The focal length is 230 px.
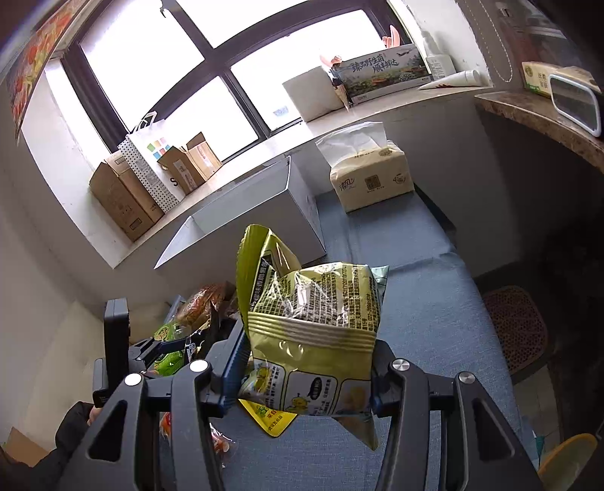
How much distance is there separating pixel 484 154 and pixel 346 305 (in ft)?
1.94

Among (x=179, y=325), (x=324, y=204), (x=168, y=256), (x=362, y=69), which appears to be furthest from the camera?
(x=362, y=69)

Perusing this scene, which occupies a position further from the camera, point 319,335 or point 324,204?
point 324,204

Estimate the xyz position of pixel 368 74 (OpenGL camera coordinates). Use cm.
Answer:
(22.4, 58.8, -53.2)

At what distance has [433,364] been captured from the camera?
16.5 cm

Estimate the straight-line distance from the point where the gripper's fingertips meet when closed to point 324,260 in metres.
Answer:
0.23

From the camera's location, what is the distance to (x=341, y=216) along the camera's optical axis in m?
0.41

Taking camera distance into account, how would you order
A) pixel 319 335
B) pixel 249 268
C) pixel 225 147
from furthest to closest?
pixel 225 147 > pixel 249 268 > pixel 319 335

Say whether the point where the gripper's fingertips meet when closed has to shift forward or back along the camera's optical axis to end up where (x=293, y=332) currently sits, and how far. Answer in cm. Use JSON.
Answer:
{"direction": "back", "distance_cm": 4.6}

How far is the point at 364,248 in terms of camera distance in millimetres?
321

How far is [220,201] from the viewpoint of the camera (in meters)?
0.51

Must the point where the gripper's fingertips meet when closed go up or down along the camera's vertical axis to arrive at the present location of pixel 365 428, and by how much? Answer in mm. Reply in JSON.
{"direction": "down", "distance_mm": 40}

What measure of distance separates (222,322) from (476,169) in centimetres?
64.2

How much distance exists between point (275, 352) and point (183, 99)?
1.21 metres

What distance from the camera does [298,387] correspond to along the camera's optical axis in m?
0.08

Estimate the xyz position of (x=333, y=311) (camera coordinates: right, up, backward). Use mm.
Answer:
(13, -19, -86)

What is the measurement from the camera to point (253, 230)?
12.0 centimetres

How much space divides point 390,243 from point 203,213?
1.403 ft

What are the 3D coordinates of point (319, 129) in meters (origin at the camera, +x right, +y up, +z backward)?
(0.054, 0.323, -0.502)

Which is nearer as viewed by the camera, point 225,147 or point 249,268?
point 249,268

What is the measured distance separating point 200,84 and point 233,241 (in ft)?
3.15

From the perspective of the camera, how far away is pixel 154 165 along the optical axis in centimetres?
77.6

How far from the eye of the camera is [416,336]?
0.638 ft

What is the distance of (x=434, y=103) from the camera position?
341 millimetres

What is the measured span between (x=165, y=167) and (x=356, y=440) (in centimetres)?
105.4

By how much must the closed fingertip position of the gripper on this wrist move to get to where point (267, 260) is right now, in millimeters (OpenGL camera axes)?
(-16, 37, 19)
